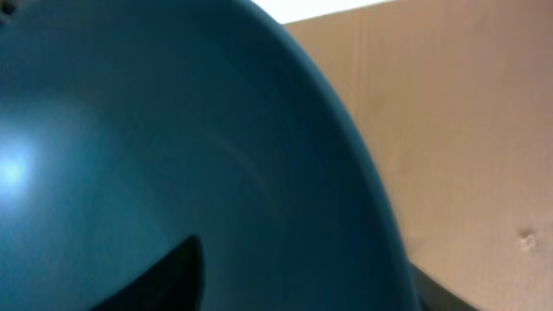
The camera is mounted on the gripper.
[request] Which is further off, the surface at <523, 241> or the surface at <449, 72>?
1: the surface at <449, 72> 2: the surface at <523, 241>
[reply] 1: the surface at <449, 72>
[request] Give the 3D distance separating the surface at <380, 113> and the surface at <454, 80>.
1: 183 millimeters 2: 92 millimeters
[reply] 2: 92 millimeters
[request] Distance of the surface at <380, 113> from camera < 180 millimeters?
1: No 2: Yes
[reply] 1: No
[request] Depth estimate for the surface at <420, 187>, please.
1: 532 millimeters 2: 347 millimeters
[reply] 2: 347 millimeters
